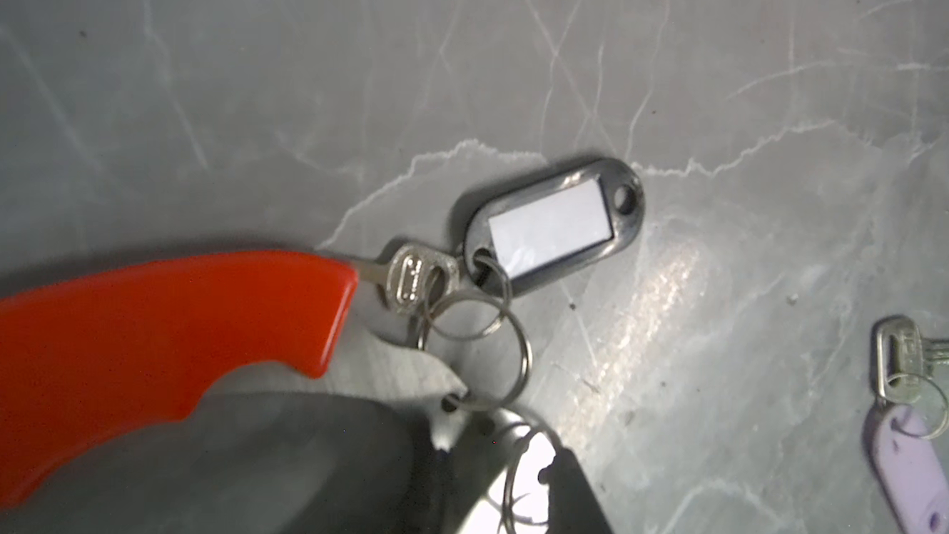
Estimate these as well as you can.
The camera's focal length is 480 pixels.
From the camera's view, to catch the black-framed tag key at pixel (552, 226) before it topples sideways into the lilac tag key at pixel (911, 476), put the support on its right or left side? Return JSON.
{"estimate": "right"}
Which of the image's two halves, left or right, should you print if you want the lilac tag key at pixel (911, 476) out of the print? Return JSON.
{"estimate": "left"}
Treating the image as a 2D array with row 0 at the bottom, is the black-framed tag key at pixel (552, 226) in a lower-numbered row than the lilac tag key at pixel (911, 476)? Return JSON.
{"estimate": "no"}
